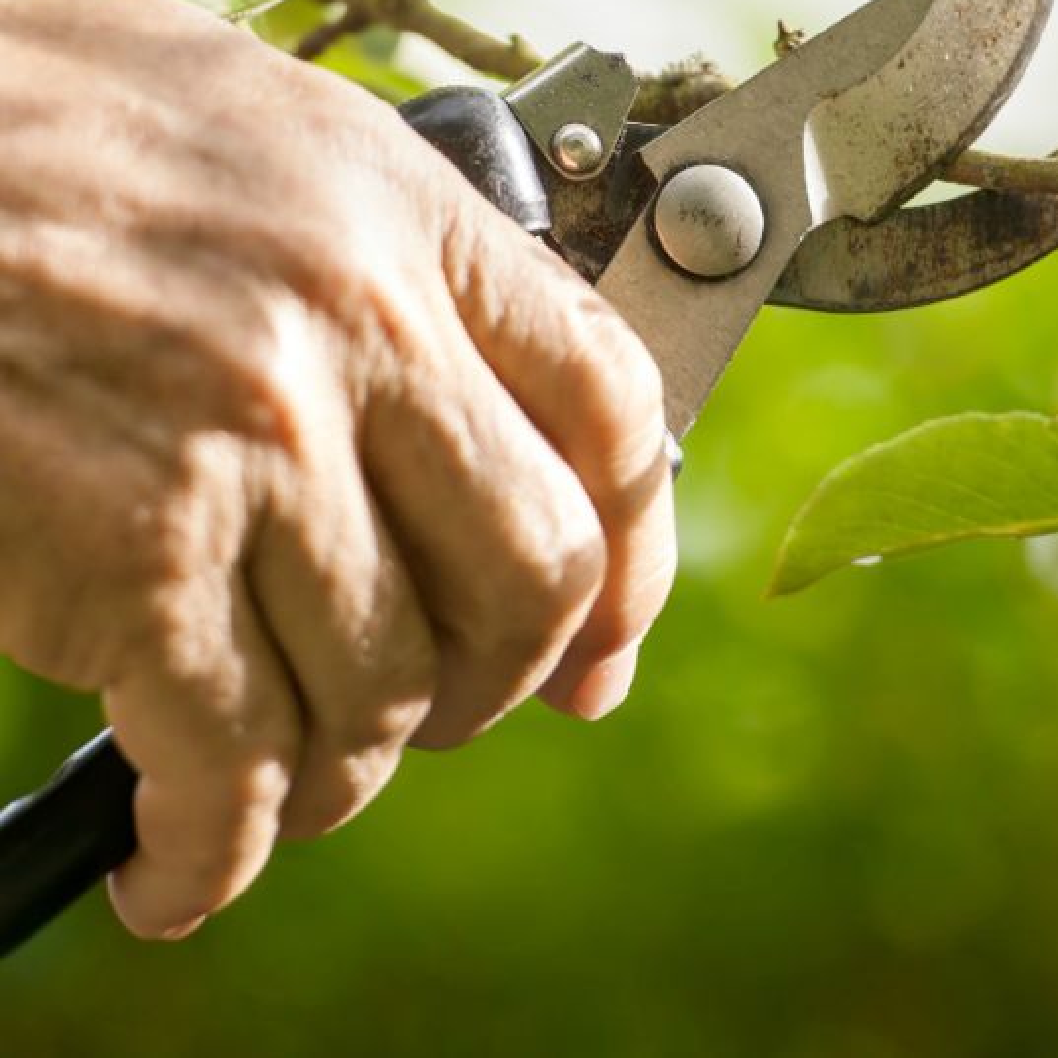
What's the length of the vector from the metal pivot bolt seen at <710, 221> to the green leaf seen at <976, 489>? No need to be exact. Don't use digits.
six centimetres
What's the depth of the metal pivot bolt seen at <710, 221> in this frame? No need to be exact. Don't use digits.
forty-seven centimetres
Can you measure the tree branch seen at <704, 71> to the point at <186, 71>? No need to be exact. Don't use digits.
twelve centimetres
